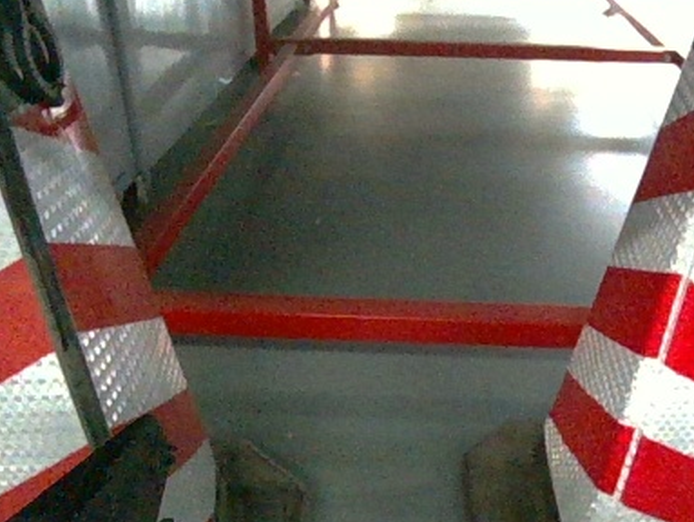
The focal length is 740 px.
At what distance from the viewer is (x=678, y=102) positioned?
512 mm

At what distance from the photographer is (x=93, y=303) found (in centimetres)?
48.8

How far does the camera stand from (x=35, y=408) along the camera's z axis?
46.3cm

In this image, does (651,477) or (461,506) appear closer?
(651,477)

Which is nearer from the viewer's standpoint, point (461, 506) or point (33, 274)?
point (33, 274)

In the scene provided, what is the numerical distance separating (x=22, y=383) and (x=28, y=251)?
8.6 cm

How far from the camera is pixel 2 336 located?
44.7cm

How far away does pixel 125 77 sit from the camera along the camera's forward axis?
1.299m

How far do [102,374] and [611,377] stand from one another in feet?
1.254

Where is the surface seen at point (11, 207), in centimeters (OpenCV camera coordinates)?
(-18.1, -2.9, 41.8)

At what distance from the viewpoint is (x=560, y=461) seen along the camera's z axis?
2.178ft

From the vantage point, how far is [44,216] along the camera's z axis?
0.434 meters

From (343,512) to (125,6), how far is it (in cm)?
94.2

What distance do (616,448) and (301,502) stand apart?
33.2cm

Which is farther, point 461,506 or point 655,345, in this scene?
point 461,506

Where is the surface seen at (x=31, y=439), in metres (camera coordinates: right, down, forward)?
(-0.194, 0.111, 0.470)

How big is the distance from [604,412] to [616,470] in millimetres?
48

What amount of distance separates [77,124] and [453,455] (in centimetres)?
57.0

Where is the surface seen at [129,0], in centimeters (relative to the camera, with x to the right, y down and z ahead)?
(-36.9, -44.6, 131.1)

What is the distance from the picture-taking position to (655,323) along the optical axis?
51.1 centimetres

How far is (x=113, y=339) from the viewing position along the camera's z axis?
0.512 meters
